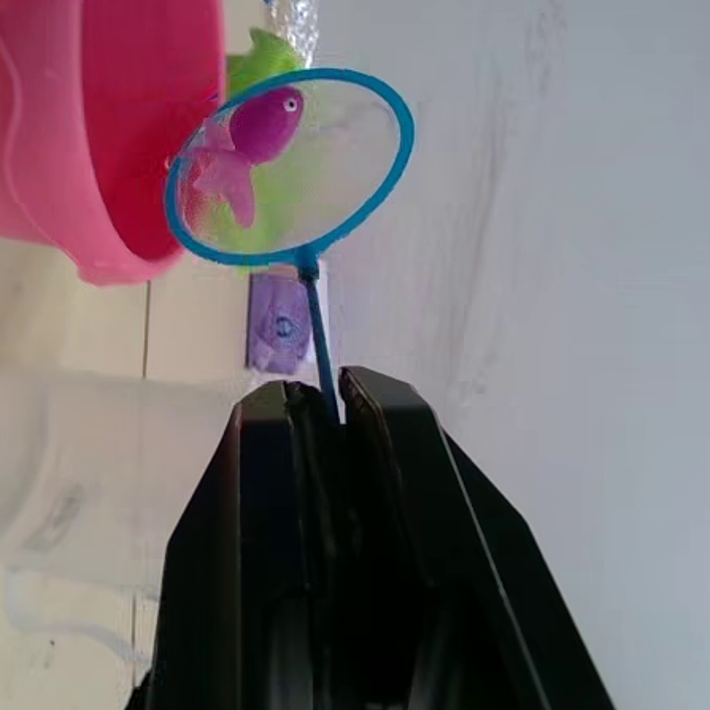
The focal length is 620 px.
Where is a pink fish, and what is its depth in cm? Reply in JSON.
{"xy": [262, 135], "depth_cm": 17.2}
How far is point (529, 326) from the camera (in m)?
0.736
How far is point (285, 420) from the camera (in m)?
0.074
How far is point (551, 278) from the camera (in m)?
0.720
